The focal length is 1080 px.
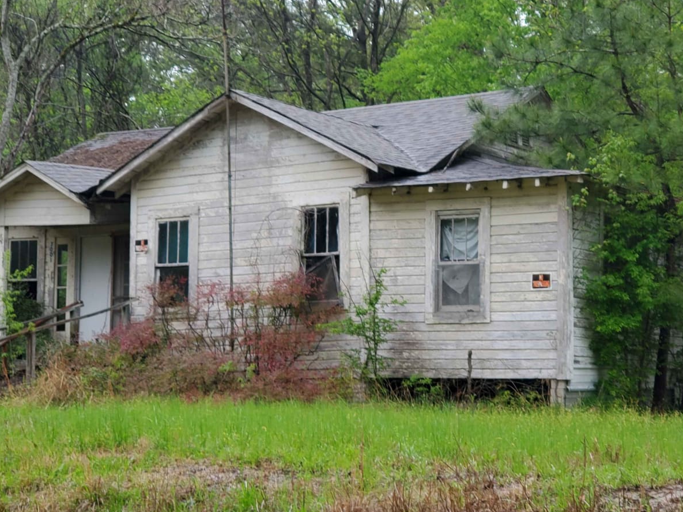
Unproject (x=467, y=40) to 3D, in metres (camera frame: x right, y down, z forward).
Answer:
(3.61, -6.16, 30.71)

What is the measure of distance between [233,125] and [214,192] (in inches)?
49.0

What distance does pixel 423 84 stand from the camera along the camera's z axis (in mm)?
30660

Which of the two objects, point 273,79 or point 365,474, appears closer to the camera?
point 365,474

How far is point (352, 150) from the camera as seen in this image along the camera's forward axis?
671 inches

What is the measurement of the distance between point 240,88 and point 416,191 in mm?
20335

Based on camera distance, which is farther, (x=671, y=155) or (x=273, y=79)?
(x=273, y=79)

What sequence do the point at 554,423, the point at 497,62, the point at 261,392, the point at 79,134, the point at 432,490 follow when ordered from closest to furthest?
the point at 432,490, the point at 554,423, the point at 261,392, the point at 497,62, the point at 79,134

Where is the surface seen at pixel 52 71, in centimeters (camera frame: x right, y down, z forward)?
(-775, -497, 2915)

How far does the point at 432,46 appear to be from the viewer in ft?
101

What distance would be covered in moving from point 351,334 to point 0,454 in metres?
7.42

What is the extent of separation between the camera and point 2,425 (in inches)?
483

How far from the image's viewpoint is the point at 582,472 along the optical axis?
8.19 meters

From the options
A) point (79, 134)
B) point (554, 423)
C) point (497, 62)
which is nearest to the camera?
point (554, 423)

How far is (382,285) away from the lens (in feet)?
55.3

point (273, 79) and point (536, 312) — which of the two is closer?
point (536, 312)

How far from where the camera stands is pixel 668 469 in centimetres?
832

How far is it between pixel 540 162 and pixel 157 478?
415 inches

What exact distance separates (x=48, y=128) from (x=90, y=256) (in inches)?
543

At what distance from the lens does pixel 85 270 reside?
22313mm

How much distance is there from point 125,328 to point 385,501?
37.8 ft

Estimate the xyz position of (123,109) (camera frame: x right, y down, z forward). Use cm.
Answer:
(-711, -477, 3529)

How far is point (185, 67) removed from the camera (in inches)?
1607
